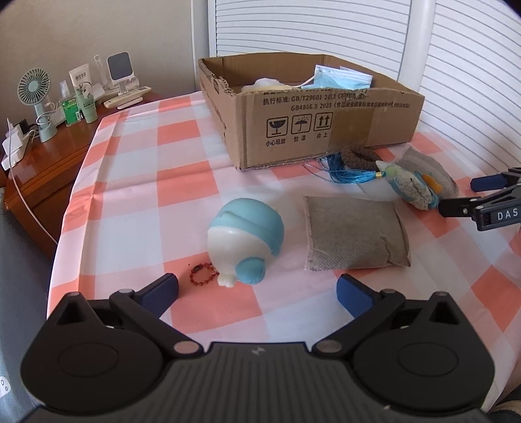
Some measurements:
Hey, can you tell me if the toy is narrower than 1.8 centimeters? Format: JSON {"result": false}
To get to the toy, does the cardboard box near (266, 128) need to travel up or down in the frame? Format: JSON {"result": "down"}
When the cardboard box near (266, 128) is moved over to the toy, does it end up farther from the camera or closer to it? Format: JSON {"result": "closer"}
